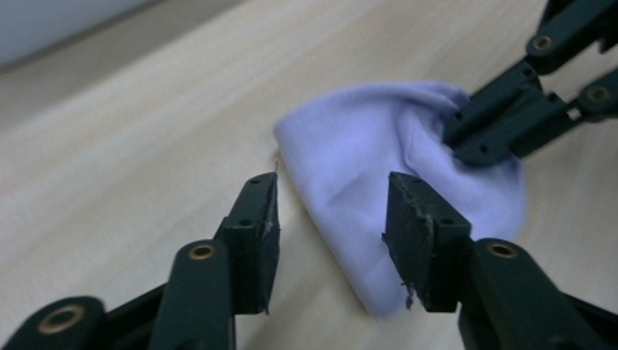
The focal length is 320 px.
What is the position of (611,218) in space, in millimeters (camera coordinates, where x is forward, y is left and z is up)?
(151, -145, -20)

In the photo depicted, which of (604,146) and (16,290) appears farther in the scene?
(604,146)

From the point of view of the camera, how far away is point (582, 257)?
0.455ft

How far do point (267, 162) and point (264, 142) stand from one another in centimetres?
1.1

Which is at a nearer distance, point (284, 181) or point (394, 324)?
point (394, 324)

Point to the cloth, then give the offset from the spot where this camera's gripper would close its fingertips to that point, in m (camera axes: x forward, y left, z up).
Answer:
(379,153), offset (0.009, -0.018, 0.016)

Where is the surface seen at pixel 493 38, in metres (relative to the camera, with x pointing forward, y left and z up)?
(0.206, -0.121, 0.090)

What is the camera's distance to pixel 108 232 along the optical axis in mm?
117

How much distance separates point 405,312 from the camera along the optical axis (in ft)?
0.350

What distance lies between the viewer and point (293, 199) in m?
0.134

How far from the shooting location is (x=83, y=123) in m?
0.138

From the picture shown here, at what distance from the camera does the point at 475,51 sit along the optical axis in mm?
197

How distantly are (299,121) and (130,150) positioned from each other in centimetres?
7.6

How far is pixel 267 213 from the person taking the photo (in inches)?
3.26

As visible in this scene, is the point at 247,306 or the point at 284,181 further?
the point at 284,181

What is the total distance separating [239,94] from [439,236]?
0.121 m

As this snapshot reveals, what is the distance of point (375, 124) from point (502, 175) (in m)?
0.051

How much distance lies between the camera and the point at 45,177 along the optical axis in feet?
0.408
